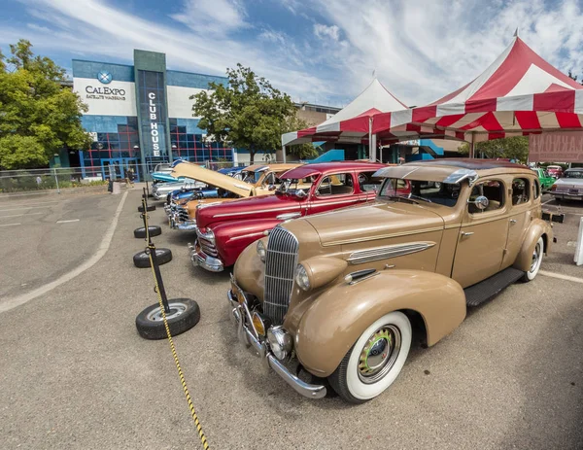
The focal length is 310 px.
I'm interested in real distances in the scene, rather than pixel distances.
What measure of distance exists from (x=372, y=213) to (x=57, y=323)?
161 inches

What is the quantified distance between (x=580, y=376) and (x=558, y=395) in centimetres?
42

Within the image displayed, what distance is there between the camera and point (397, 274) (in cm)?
262

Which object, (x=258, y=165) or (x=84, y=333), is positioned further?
(x=258, y=165)

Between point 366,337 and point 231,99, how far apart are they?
22587 mm

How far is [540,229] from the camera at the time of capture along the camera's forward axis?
169 inches

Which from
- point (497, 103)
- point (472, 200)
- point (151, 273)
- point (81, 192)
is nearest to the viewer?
point (472, 200)

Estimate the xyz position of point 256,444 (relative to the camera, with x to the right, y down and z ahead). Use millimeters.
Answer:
(-245, 1514, 2109)

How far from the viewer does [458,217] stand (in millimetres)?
3197

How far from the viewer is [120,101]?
30297 mm

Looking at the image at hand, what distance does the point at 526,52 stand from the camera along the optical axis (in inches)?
353

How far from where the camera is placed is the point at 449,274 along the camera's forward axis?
10.6 feet

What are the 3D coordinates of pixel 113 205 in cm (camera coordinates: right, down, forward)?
(-870, -95, 1492)

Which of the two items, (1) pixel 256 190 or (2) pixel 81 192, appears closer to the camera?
(1) pixel 256 190

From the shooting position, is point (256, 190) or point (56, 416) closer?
point (56, 416)

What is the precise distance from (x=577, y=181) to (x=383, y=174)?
12122mm

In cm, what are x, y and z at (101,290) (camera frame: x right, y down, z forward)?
(-300, 103, 484)

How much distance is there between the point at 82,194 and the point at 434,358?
76.0ft

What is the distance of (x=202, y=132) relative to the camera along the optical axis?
33.9m

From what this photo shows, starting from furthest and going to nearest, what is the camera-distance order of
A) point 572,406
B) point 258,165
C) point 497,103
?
point 258,165 → point 497,103 → point 572,406

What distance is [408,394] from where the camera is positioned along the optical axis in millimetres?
2529

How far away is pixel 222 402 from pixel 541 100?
809 centimetres

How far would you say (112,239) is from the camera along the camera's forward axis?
8102 mm
